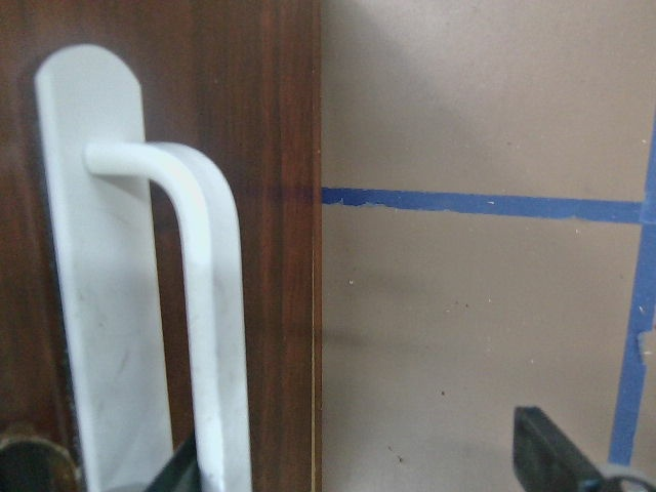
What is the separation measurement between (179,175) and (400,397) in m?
0.21

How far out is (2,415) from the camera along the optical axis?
106 mm

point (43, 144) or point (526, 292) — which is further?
point (526, 292)

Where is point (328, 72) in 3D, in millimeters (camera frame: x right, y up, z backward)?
(-3, 91, -253)

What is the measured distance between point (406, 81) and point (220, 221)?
165 millimetres

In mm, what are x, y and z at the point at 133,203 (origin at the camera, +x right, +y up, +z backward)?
(-54, 11, -129)

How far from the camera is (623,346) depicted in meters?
0.22

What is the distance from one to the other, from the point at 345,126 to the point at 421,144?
42 mm

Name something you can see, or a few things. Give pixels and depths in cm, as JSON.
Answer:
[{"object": "white loop handle", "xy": [199, 309], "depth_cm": 10.5}]

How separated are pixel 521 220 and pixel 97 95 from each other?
0.620 ft

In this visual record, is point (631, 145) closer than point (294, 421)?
Yes

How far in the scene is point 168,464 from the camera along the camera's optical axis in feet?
0.37

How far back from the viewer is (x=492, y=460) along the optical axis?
25.7 centimetres

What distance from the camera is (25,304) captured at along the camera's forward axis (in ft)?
0.36

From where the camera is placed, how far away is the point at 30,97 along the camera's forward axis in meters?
0.11

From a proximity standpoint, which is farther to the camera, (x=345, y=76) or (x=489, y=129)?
(x=345, y=76)

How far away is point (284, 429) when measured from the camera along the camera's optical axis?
24.4cm

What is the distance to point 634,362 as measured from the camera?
22.2cm
